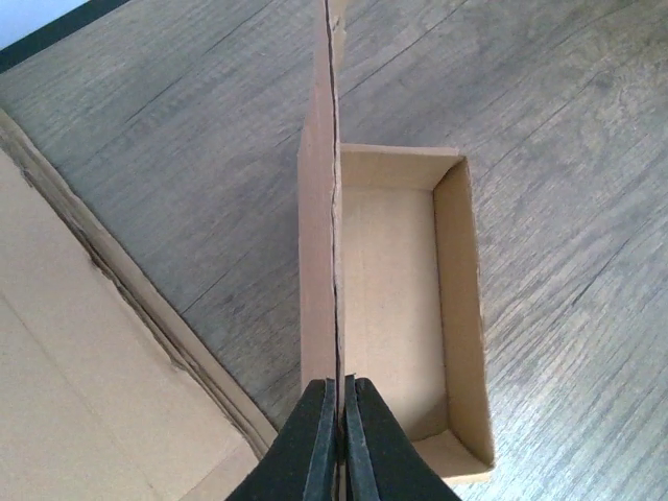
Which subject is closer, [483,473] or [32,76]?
[483,473]

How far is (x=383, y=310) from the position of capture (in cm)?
26.0

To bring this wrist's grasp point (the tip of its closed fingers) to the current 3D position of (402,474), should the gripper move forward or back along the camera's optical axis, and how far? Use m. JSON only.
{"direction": "back", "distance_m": 0.040}

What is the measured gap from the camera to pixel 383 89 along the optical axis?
32.3cm

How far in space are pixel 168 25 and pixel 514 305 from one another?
33.8cm

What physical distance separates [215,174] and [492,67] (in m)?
0.24

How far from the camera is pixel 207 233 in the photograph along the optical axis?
28.0cm

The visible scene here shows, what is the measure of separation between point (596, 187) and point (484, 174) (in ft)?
0.30

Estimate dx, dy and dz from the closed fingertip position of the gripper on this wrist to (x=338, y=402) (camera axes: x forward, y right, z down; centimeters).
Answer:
(-1.4, -0.1, -0.5)

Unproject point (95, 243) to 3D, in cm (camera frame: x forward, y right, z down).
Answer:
(25.9, -15.5, -0.7)

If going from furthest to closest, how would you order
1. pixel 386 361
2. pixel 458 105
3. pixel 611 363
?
pixel 458 105
pixel 611 363
pixel 386 361

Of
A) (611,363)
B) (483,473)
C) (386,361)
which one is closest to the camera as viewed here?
(483,473)

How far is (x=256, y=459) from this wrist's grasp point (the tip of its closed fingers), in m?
0.16

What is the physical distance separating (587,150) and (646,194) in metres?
0.06

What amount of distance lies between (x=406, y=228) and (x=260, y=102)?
0.15m

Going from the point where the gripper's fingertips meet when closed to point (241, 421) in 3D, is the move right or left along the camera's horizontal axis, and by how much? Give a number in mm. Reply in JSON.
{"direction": "left", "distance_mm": 58}

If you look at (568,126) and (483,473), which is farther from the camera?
(568,126)

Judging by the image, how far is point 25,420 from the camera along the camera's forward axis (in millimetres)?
231

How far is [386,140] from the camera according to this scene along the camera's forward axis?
31.2cm

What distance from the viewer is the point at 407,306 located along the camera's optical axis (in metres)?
0.27

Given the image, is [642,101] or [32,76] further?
[642,101]

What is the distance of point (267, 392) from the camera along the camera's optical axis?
0.849 ft

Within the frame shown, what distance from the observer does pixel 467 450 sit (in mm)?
237

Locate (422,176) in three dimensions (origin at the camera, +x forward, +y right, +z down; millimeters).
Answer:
(269, 55, -51)

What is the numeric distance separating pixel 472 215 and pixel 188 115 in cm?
21.5

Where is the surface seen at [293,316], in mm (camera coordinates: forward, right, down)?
(272, -30, 42)

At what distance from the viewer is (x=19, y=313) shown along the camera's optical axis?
0.24 metres
